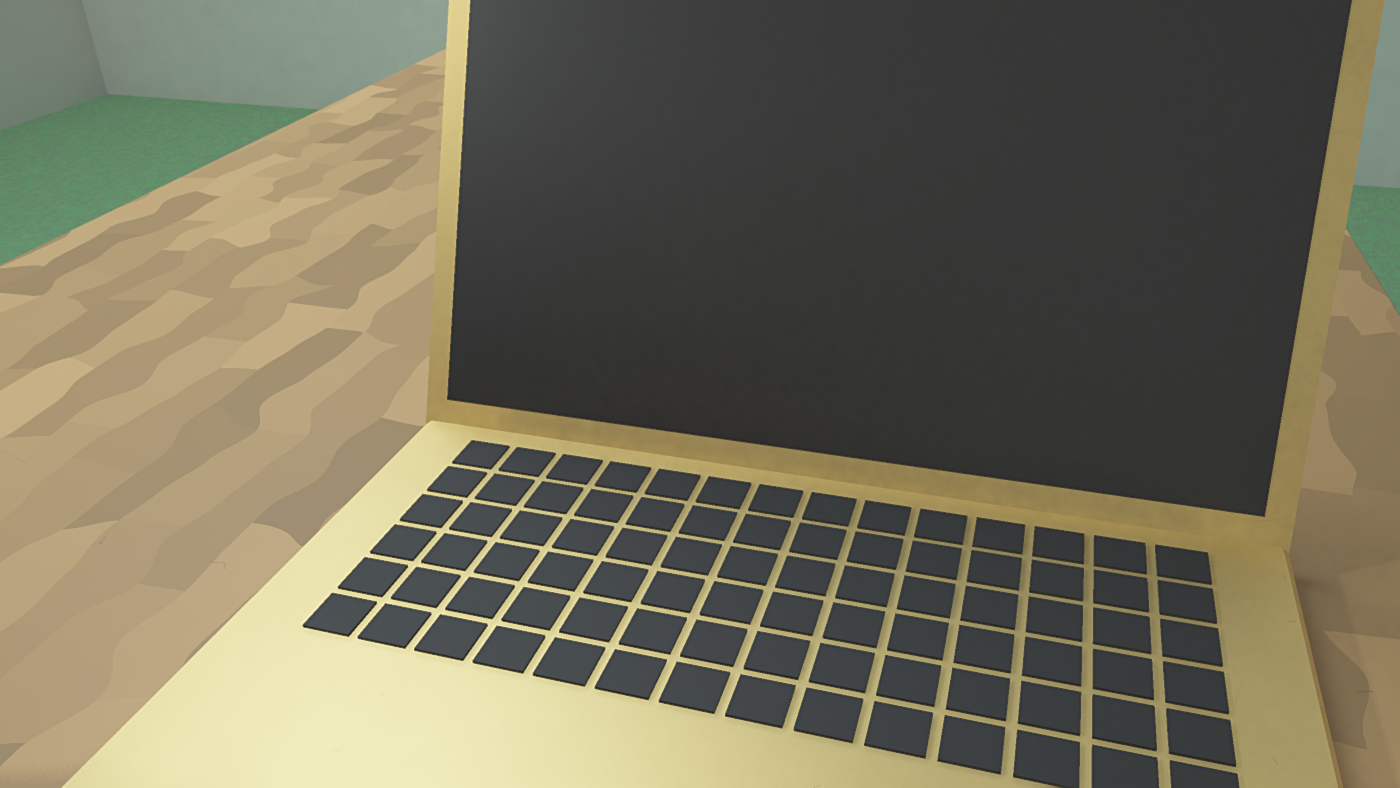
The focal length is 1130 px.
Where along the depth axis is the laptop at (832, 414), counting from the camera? It's roughly 0.404m from the lens.
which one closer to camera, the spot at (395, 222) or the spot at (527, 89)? The spot at (527, 89) is in front.
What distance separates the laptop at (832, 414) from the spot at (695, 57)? ~0.136m
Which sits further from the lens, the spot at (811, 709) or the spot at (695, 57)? The spot at (695, 57).
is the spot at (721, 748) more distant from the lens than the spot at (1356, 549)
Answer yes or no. no
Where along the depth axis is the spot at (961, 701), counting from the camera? 0.310m or so.
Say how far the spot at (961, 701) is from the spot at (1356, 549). Roughly 0.173m in a straight line.
